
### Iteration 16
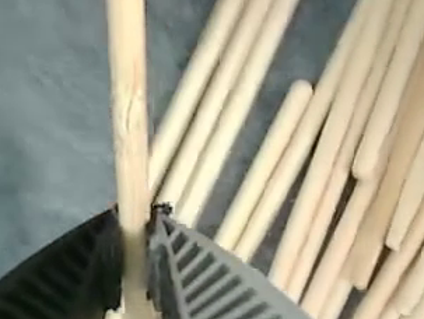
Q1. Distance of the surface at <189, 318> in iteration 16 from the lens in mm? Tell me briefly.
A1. 102 millimeters from the camera.


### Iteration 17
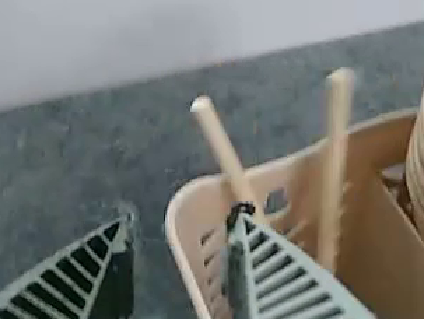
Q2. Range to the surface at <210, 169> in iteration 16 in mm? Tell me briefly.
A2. Depth: 178 millimeters.


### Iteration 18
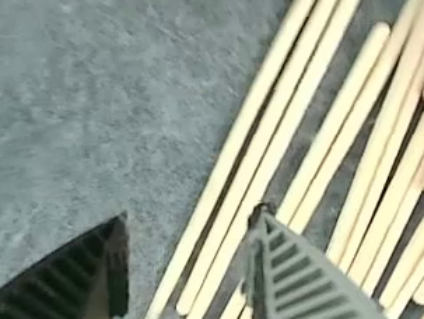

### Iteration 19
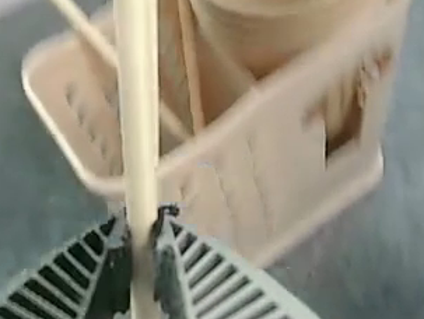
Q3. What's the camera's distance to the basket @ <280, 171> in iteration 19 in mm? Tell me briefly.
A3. Its depth is about 273 millimeters.

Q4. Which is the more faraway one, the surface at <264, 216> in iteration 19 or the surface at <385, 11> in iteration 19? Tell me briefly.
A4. Farther: the surface at <264, 216> in iteration 19

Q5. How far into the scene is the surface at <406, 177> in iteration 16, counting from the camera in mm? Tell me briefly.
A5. Close to 169 millimeters.

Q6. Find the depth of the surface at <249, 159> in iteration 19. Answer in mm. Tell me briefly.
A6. 245 millimeters or so.

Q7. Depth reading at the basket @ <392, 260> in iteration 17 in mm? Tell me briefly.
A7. The depth is 215 millimeters.

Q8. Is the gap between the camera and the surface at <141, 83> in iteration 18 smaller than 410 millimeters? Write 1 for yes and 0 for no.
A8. 1

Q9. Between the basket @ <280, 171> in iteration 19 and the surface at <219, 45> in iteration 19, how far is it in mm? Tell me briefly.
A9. approx 68 millimeters

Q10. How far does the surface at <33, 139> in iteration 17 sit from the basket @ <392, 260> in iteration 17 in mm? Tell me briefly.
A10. Somewhere around 276 millimeters.

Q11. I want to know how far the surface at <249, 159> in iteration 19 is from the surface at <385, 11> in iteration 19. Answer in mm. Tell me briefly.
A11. Somewhere around 71 millimeters.

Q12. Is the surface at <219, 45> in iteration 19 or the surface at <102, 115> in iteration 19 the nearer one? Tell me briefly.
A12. The surface at <219, 45> in iteration 19.

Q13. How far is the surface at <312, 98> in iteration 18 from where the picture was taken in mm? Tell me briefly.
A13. It's 220 millimeters away.

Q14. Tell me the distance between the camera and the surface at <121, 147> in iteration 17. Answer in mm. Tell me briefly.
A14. Somewhere near 409 millimeters.

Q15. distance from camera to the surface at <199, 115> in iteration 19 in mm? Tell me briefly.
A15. 288 millimeters from the camera.

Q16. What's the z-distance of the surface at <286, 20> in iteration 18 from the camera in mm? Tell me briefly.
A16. Looks like 211 millimeters.

